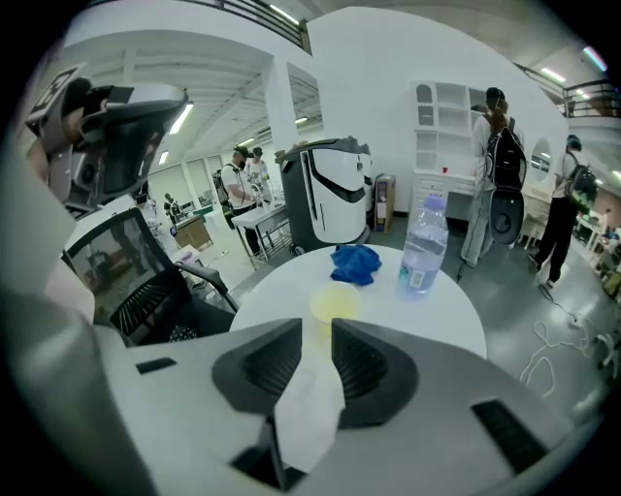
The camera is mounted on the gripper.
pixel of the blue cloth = [357, 264]
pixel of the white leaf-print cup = not in view
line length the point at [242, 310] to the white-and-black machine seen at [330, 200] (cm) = 95.2
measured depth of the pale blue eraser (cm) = not in frame
